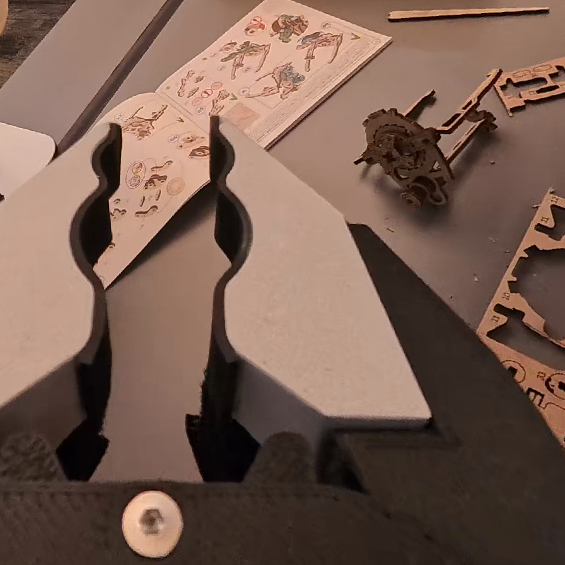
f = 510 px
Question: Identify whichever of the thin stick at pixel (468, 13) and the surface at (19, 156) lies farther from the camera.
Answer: the surface at (19, 156)

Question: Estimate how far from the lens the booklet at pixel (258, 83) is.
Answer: 16.1 inches

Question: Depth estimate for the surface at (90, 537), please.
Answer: 2.1 inches

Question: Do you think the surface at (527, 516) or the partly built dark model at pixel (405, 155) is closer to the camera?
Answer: the surface at (527, 516)

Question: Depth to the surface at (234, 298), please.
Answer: 3.2 inches

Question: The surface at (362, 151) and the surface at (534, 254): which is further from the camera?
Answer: the surface at (362, 151)

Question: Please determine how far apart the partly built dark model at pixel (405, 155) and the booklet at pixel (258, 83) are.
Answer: 6.5 inches

